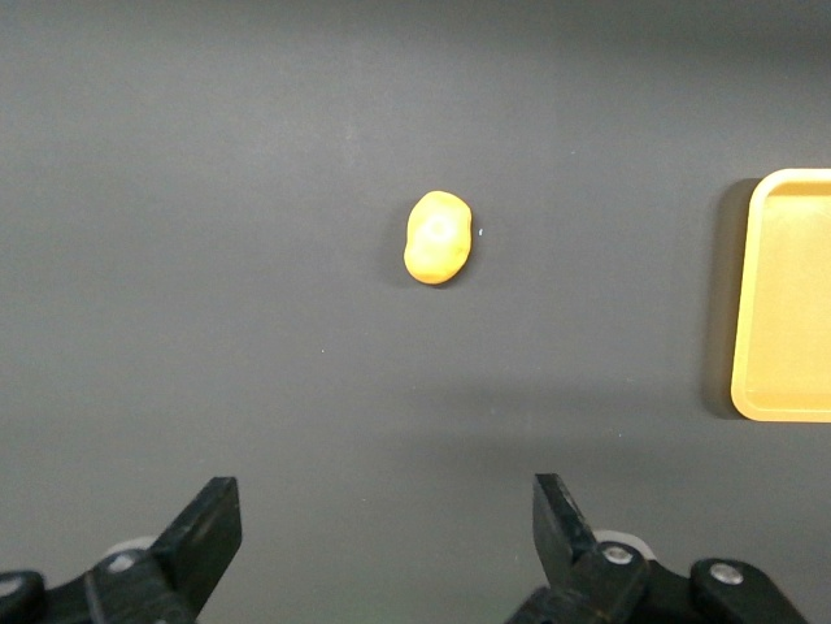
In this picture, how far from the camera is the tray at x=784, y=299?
Its depth is about 21 in.
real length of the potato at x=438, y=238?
I'd guess 4 in.
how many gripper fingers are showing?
Two
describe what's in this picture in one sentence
A lumpy yellow potato-like object lies on a grey surface, with part of a yellow tray at the right edge and black gripper fingers at the bottom.
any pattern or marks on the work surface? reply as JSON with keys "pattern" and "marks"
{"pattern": "plain", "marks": "a few tiny light specks"}
